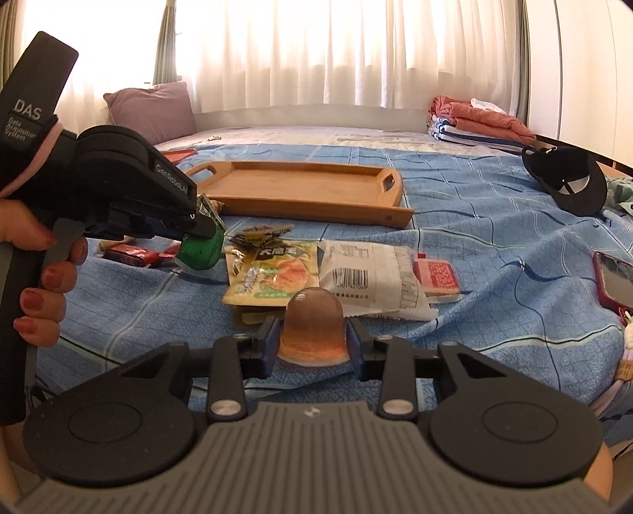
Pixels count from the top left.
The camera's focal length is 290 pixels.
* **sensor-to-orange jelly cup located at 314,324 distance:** 131 millimetres.
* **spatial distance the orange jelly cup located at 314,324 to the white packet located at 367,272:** 83 millimetres.
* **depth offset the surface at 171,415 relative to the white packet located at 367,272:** -153 millimetres.
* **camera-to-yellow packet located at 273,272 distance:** 215 millimetres.
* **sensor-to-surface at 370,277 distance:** 198 millimetres.
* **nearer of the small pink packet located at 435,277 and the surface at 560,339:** The surface at 560,339.
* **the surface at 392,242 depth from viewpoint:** 296 millimetres.
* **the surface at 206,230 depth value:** 194 millimetres.
